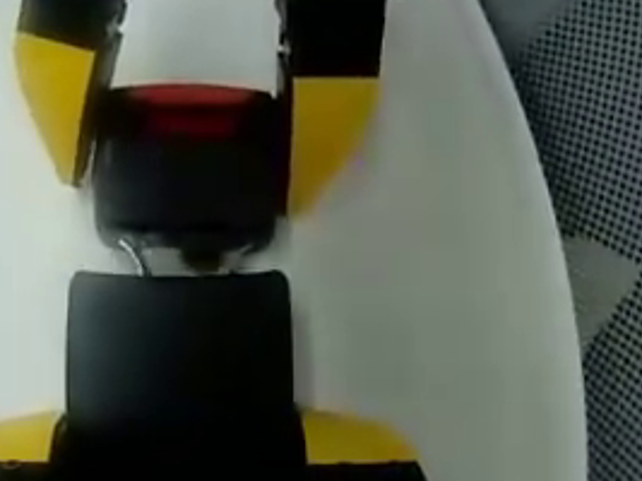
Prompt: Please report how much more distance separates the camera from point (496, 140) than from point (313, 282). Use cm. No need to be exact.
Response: It's 3 cm farther away.

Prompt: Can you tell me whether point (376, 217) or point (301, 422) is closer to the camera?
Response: Point (301, 422) is closest.

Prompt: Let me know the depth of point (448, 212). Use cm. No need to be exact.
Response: Maybe 16 cm.

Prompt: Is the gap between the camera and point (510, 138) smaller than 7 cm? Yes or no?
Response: No

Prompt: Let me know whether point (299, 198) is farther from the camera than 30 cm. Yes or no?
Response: No

